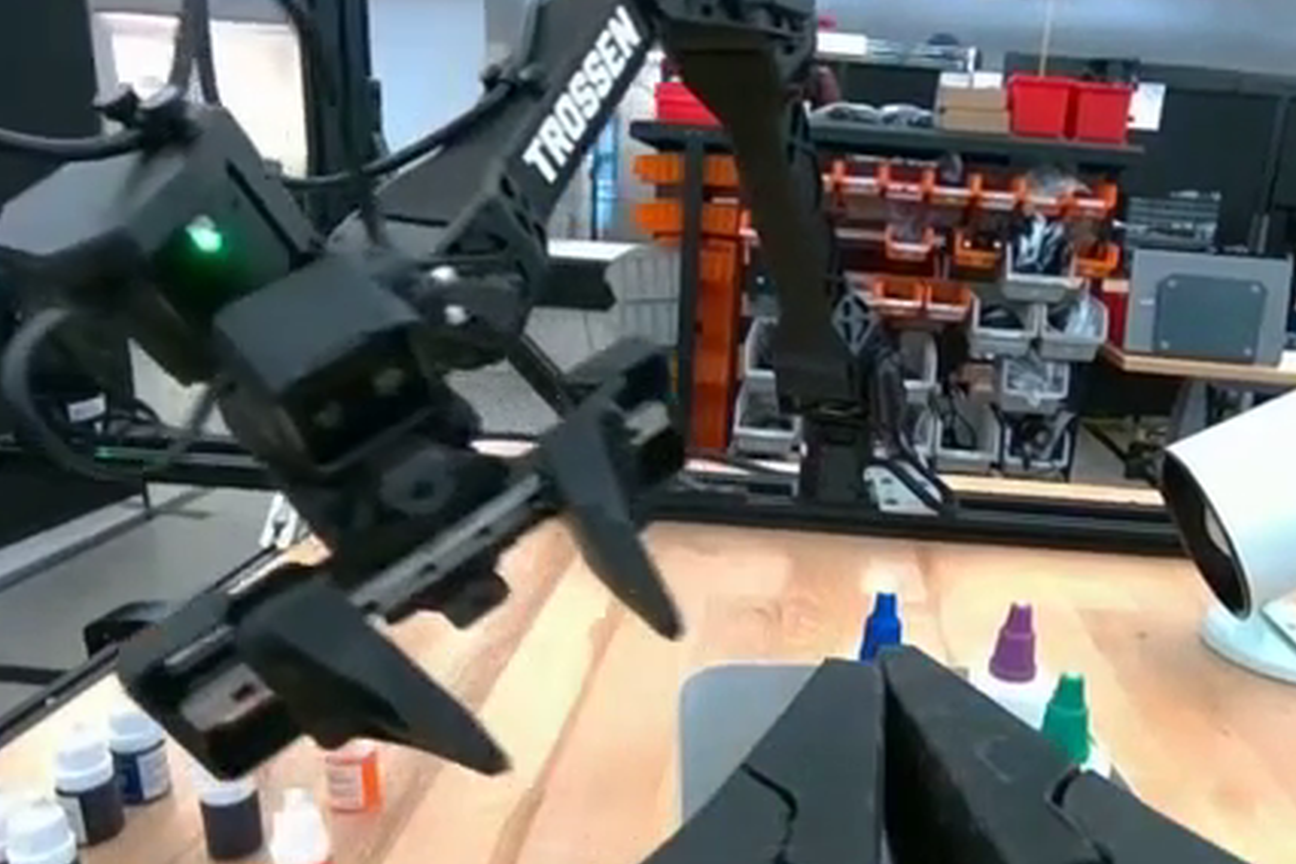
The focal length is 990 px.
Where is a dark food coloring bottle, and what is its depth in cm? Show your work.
Pixel: (83, 765)
Endpoints: (71, 729), (103, 840)
Span in the image = √((103 − 71)² + (840 − 729)²) = 116 px
Actual span ≈ 4.3 cm
Distance = focal length × actual span / span in the image = 990 × 4.3 / 116 = 36.7 cm
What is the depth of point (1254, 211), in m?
4.428
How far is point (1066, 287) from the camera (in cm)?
215.3
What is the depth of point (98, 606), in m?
2.402
